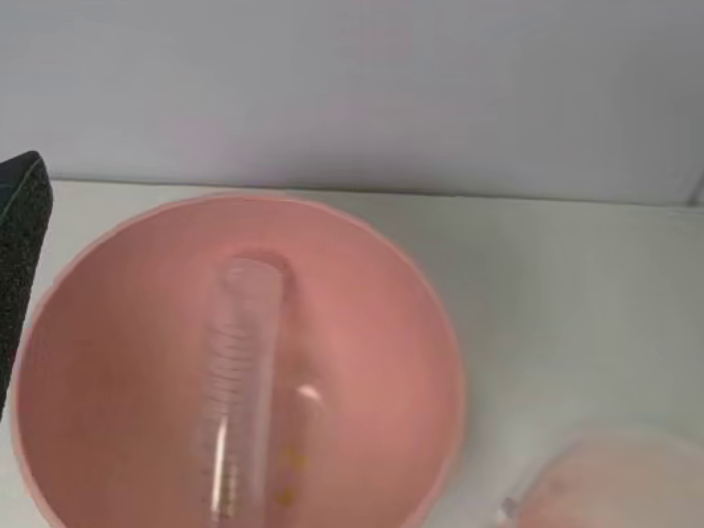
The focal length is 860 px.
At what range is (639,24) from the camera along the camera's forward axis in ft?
1.114

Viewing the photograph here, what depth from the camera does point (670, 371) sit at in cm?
38.2

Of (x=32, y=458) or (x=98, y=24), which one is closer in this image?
(x=32, y=458)

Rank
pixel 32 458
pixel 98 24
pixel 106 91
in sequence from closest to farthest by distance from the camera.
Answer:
pixel 32 458, pixel 98 24, pixel 106 91

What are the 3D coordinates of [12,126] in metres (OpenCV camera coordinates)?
(-0.157, -0.064, 0.386)

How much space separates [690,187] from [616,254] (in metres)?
0.054

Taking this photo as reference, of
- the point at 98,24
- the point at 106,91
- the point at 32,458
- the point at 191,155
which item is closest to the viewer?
the point at 32,458

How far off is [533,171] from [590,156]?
0.089ft

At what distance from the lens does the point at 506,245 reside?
41.4 centimetres

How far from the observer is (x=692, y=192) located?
0.428 m

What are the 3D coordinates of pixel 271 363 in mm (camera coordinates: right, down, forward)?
(-33, 40, 348)

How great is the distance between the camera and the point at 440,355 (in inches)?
11.75

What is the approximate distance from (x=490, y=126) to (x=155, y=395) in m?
0.188

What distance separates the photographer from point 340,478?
334 mm

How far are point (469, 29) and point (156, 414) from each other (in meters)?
0.198

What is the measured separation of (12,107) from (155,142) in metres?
0.065

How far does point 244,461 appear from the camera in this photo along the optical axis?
1.111 feet

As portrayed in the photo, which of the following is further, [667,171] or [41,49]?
[667,171]

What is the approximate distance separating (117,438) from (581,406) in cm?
19.2

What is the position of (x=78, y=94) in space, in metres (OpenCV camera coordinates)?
(-0.121, -0.075, 0.369)

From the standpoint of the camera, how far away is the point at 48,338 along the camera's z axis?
29.5 cm

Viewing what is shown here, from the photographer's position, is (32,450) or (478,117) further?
(478,117)

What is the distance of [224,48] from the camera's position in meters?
0.348
